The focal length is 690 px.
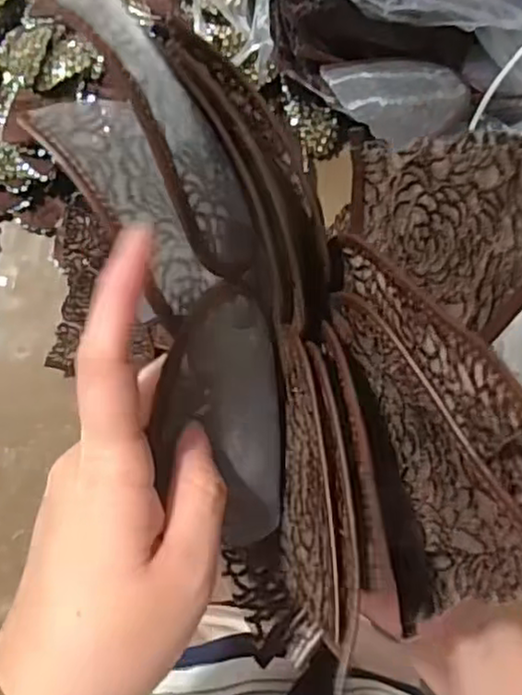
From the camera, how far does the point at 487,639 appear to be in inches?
12.38

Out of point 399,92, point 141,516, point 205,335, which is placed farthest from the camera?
point 399,92

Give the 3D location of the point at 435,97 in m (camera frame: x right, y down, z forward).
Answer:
(0.150, -0.218, 0.602)

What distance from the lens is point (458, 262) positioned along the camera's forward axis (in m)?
0.263

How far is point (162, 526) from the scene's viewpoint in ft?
0.755

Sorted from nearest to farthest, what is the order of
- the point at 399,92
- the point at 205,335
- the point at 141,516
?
the point at 141,516 < the point at 205,335 < the point at 399,92

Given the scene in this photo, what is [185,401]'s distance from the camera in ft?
0.866

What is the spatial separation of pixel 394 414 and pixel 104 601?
12.9 centimetres

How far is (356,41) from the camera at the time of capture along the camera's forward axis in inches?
24.52

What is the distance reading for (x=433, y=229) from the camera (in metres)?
0.272

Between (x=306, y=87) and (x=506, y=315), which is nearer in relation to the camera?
(x=506, y=315)

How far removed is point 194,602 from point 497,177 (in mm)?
173

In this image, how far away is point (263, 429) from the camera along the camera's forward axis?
0.920ft

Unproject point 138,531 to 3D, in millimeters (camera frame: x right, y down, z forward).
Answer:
(-39, 58, 218)

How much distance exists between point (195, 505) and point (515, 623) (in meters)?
0.174

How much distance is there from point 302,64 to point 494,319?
17.41 inches

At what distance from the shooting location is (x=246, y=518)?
27.4cm

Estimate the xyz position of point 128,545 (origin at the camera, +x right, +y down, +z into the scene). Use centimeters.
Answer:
(-4.2, 6.2, 21.6)

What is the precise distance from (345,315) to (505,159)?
0.085m

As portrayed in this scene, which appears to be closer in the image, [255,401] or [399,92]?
[255,401]

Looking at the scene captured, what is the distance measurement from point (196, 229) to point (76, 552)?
118mm

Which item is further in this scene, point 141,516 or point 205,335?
point 205,335

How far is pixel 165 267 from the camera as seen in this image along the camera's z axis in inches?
10.08
